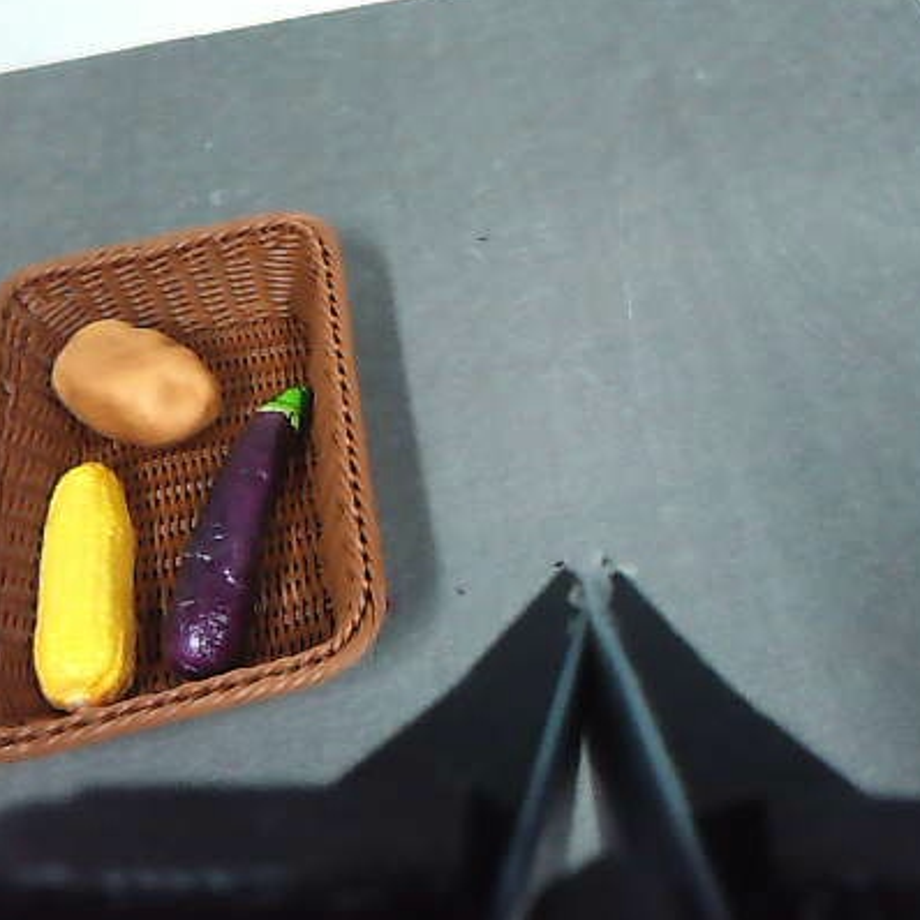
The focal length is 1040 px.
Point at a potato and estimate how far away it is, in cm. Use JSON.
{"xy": [132, 382], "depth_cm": 52.5}
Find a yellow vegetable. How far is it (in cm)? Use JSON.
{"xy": [86, 581], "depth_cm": 48.2}
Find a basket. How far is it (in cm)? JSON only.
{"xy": [354, 440], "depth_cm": 51.2}
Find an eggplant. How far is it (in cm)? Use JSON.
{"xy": [232, 539], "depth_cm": 49.4}
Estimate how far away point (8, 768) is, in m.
0.485
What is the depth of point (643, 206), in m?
0.687
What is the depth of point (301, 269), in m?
0.599
